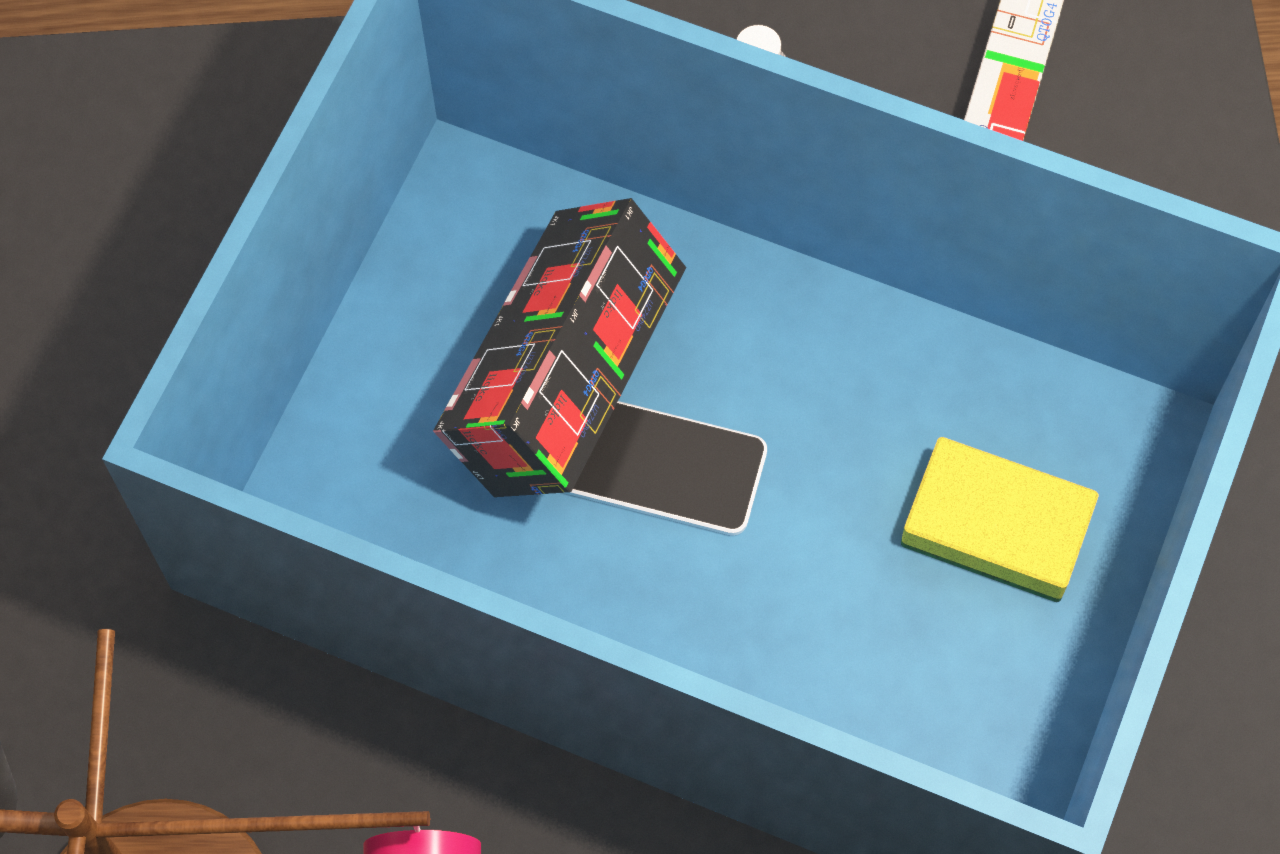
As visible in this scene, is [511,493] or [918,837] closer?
[918,837]

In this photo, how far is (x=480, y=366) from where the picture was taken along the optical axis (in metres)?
1.597

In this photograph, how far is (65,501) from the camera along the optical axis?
165.4 centimetres

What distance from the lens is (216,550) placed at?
1500mm

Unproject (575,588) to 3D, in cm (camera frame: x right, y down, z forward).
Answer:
(-4.2, 10.5, 162.4)

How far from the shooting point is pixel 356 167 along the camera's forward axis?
5.353ft

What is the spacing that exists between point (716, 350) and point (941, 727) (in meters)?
0.300

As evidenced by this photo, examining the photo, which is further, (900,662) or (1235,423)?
(900,662)

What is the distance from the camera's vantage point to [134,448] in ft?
4.689

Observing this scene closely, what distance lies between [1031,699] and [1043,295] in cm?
26.4

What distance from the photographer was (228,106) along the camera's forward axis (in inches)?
69.83

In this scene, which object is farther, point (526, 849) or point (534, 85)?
point (534, 85)

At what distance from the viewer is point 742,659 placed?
1603mm

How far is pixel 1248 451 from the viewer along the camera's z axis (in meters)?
1.662

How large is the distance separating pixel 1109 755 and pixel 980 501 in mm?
292

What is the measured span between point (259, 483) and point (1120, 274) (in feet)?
1.895

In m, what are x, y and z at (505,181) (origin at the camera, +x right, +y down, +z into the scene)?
(-0.094, -0.172, 1.744)
